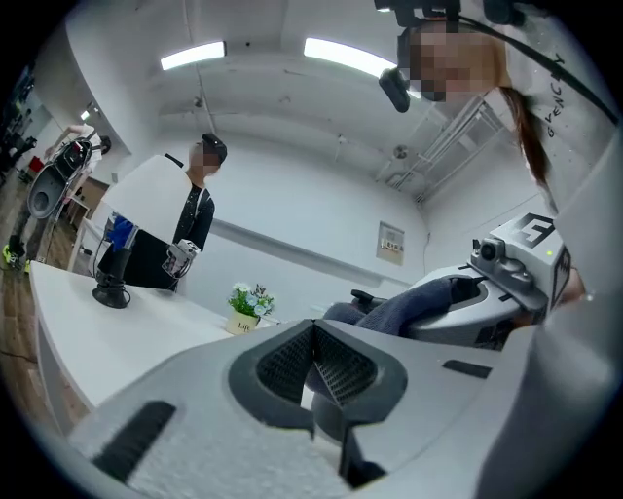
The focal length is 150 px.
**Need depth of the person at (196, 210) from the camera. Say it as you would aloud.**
Sixty-two centimetres.

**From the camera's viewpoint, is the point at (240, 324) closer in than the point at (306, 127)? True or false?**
True.

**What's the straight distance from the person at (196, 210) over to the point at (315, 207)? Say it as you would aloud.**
One hundred fifty centimetres.

